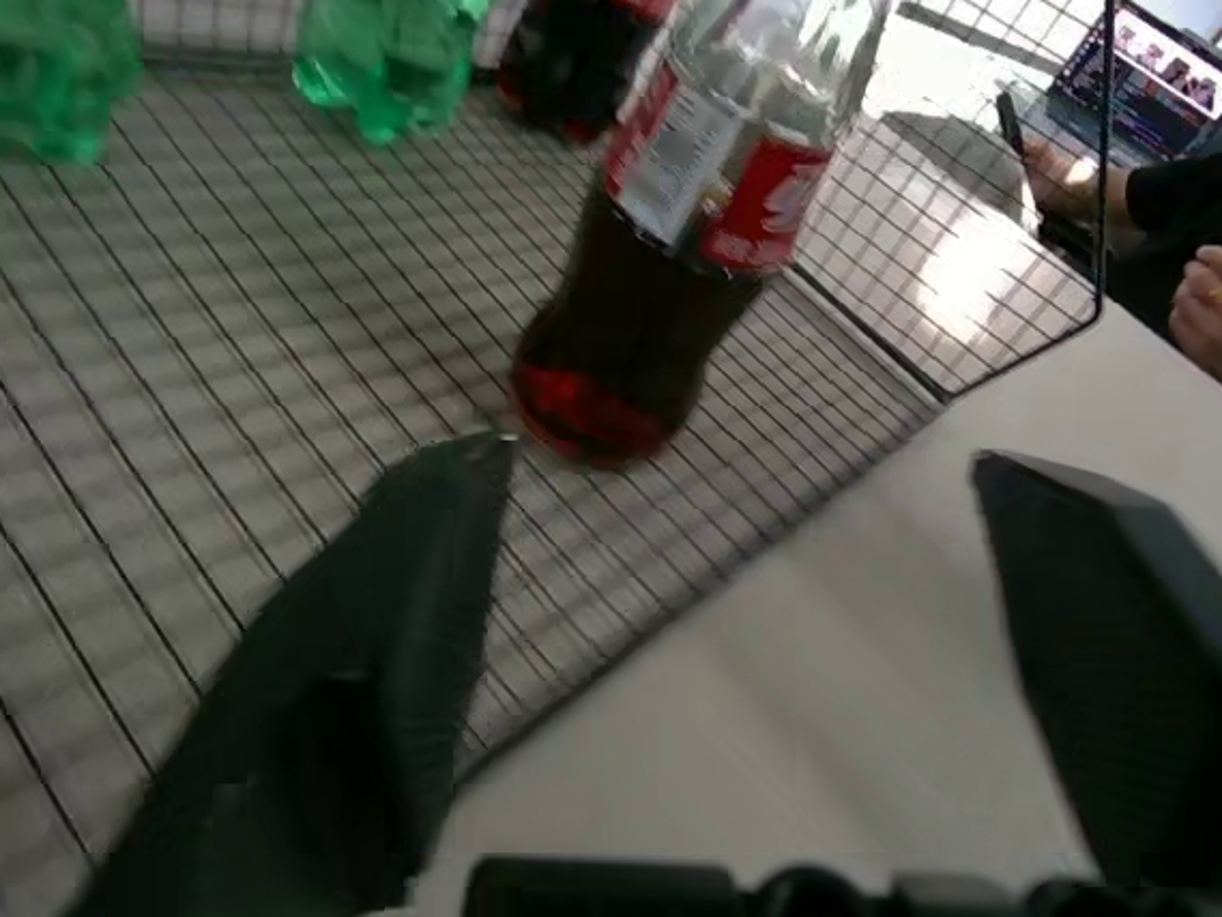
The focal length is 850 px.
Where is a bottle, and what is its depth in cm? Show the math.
Pixel: (718, 157)
Edges: (625, 120), (807, 203)
Apparent size = √((807 − 625)² + (203 − 120)²) = 200 px
True size ≈ 4.7 cm
Distance from the camera = focal length × true size ÷ apparent size = 850 × 4.7 ÷ 200 = 20.0 cm
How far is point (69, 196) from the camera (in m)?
0.223
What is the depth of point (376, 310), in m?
0.249
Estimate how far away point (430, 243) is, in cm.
28.2
